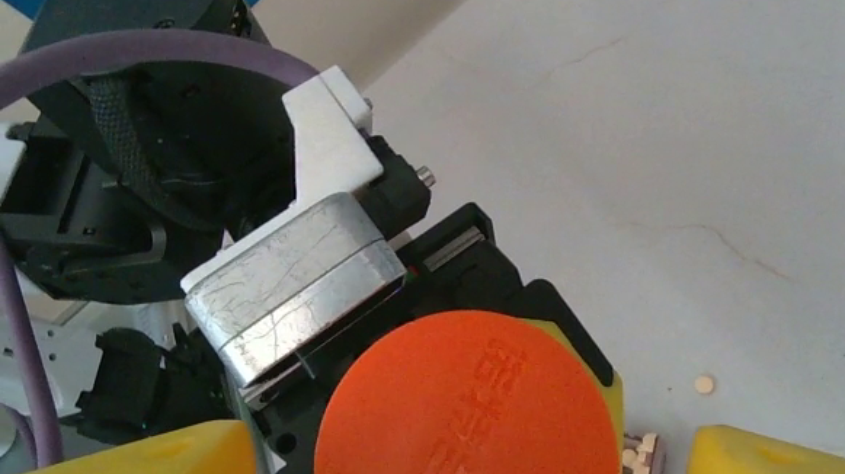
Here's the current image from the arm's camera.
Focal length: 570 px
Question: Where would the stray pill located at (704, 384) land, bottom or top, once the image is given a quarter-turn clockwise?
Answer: Bottom.

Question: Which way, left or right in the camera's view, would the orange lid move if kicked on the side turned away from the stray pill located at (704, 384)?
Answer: Right.

